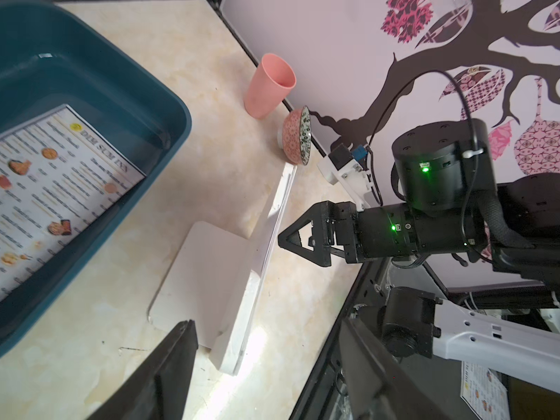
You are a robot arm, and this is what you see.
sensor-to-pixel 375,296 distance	53.2 cm
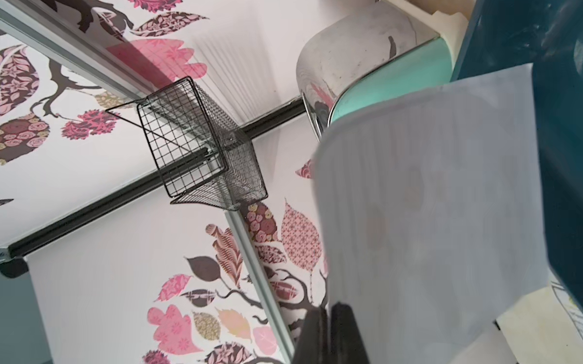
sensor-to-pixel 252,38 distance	53.5 cm
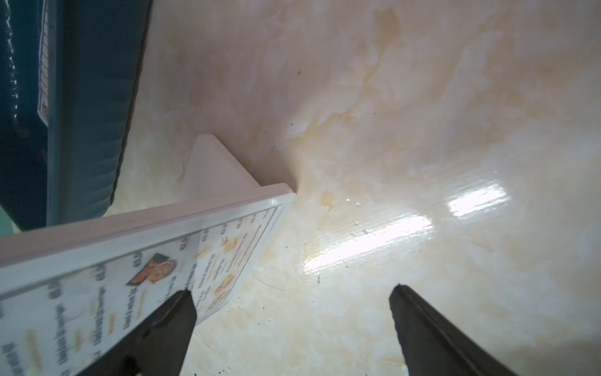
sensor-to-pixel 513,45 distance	11.2 cm
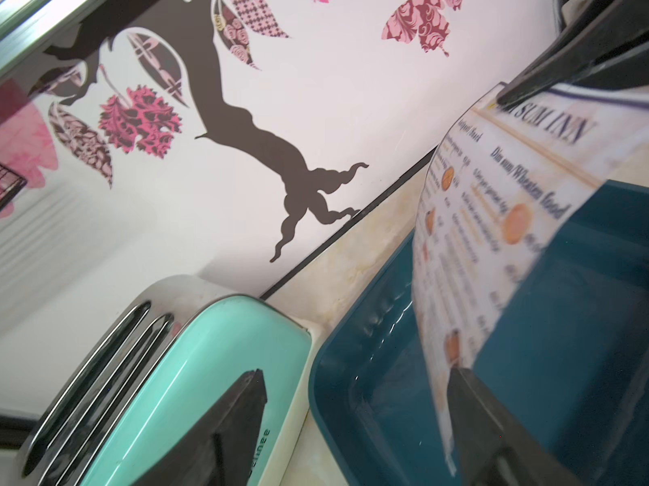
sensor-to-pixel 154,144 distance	37.8 cm
